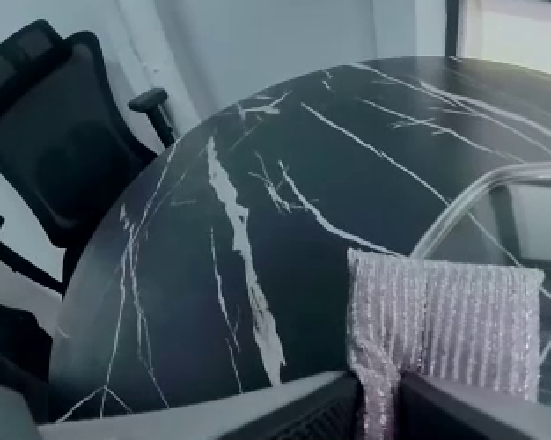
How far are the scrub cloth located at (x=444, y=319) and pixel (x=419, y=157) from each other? 169 mm
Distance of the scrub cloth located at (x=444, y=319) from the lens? 92 mm
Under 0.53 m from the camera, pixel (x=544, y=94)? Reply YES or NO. YES
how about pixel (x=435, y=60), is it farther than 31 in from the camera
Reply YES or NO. NO
